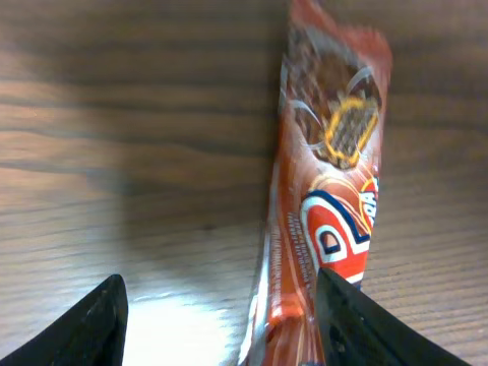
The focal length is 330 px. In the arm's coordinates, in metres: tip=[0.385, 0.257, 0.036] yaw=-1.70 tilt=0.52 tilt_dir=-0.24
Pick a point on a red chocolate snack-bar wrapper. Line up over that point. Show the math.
Red chocolate snack-bar wrapper: pixel (337, 61)
Going straight down, the gripper lands at: (206, 273)
Gap right in the image ≈ 0.048 m
Gap up in the image ≈ 0.085 m
Image right, in the arm's axes = (cos(yaw), sin(yaw)) = (cos(-1.70), sin(-1.70)) = (-0.129, -0.992)
Image up, in the arm's axes = (-sin(yaw), cos(yaw)) = (0.992, -0.129)
Move = gap right × image right + gap up × image up = 0.048 × (-0.129, -0.992) + 0.085 × (0.992, -0.129) = (0.078, -0.059) m
Goal = tip + move = (0.385, 0.257) + (0.078, -0.059) = (0.463, 0.198) m
Distance to move = √(0.078² + (-0.059)²) = 0.098 m
Lined up already (within 0.02 m)? 0.098 ≥ 0.02, so no
